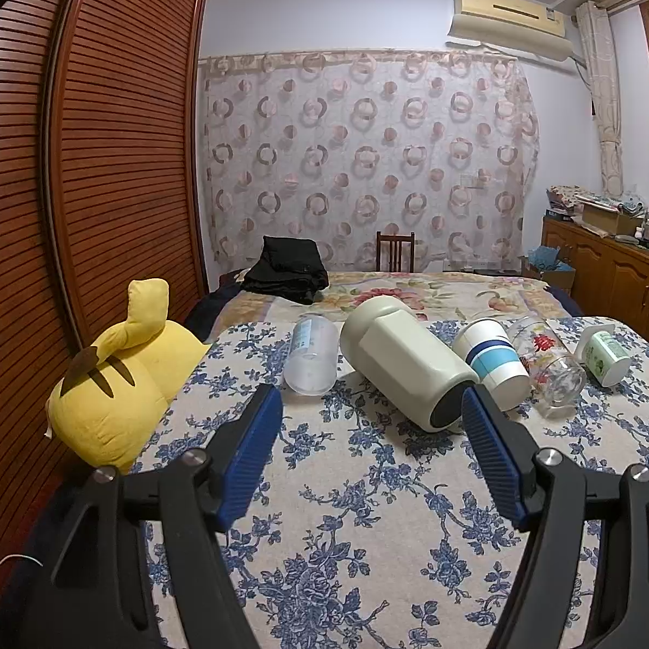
Could a parallel gripper set to 3 inches close around the frosted plastic cup at column 311, row 365?
1: Yes
2: No
Answer: 1
Compute the norm of the vector from the frosted plastic cup at column 311, row 365 to the yellow plush toy at column 120, row 382.
1: 16.6 inches
2: 26.7 inches
Answer: 1
I want the one farther from the camera, the frosted plastic cup at column 311, row 365 or the yellow plush toy at column 120, row 382.
1: the yellow plush toy
2: the frosted plastic cup
Answer: 1
